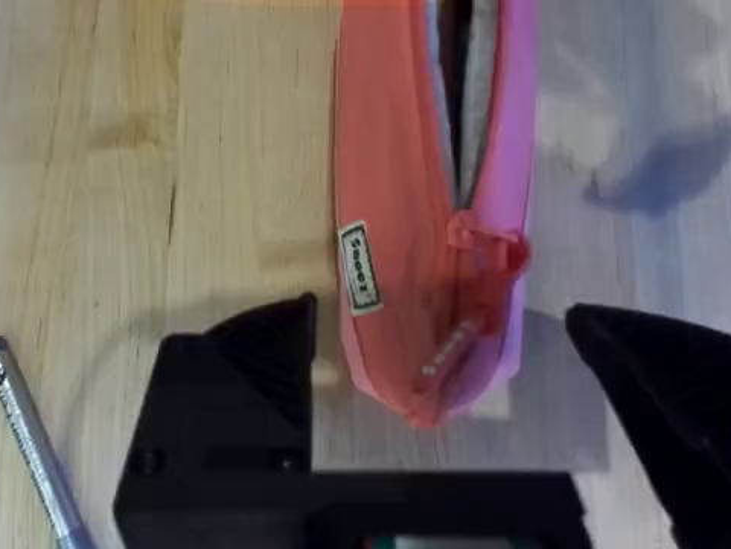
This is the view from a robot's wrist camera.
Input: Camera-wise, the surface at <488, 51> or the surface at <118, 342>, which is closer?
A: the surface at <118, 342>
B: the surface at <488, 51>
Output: B
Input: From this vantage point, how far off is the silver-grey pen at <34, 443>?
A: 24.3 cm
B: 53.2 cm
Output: A
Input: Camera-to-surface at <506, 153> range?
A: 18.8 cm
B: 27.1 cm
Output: A
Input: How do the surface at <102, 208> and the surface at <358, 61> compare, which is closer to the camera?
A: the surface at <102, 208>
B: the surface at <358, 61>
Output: B
